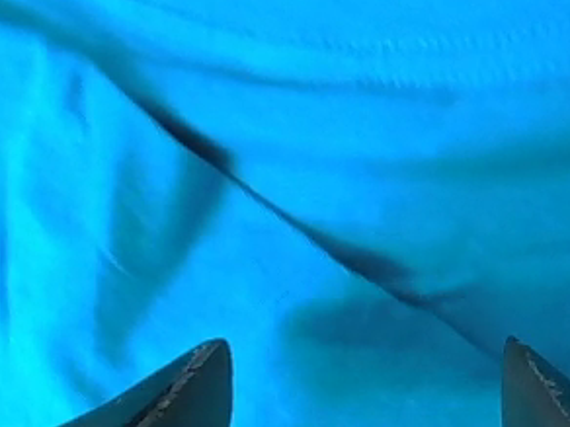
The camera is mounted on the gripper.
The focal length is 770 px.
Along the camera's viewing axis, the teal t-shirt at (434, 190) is 15.8 centimetres out.
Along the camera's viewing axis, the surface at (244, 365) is 18.5 centimetres out.
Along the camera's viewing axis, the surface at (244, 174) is 17.8 centimetres out.
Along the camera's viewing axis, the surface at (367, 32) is 15.9 centimetres out.
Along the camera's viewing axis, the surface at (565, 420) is 9.5 centimetres out.
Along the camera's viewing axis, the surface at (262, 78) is 17.2 centimetres out.
